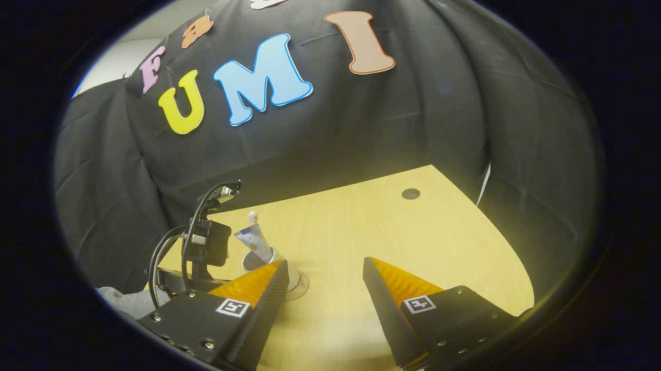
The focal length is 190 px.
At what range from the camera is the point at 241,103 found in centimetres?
56.3

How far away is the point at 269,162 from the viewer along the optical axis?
66.6cm

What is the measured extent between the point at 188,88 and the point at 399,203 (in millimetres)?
1030

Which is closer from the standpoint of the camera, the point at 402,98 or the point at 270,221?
the point at 402,98

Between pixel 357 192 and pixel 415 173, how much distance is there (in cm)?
22.7

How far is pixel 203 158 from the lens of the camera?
692mm

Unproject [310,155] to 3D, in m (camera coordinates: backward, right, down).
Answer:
(-0.633, -0.072, -0.120)

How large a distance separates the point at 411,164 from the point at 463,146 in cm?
23.5

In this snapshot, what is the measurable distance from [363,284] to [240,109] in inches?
29.02

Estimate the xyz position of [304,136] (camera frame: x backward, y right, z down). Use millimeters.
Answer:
(-597, -88, -191)

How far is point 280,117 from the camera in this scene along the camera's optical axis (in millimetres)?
571

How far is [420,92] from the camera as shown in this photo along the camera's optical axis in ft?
1.534

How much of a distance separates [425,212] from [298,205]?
0.434m

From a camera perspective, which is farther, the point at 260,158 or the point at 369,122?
the point at 260,158

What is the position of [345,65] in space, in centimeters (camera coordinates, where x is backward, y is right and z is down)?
(-44.7, 5.1, -41.8)

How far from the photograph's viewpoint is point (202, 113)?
59.5 centimetres

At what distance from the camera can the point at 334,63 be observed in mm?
446

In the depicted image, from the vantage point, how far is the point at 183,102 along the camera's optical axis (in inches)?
22.18

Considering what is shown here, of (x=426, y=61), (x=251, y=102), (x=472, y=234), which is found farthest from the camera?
(x=251, y=102)

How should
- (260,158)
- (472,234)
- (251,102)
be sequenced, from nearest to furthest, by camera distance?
1. (472,234)
2. (251,102)
3. (260,158)

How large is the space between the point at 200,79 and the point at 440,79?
0.949 m

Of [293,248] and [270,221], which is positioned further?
[270,221]

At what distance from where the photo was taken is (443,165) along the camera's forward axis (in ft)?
1.949
